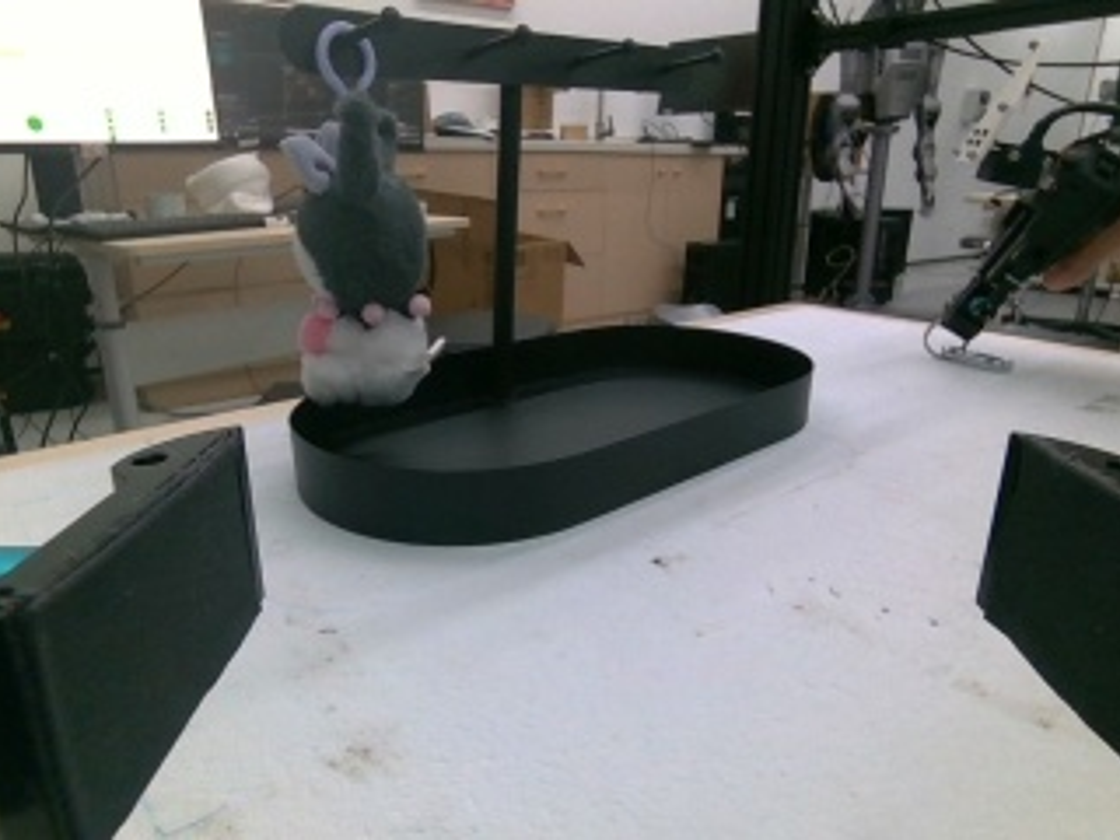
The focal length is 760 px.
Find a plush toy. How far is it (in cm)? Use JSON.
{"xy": [358, 218], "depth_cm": 30.3}
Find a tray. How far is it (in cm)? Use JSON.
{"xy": [551, 428], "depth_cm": 39.4}
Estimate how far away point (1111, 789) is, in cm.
16.8
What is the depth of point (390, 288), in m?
0.323
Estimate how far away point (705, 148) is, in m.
3.454
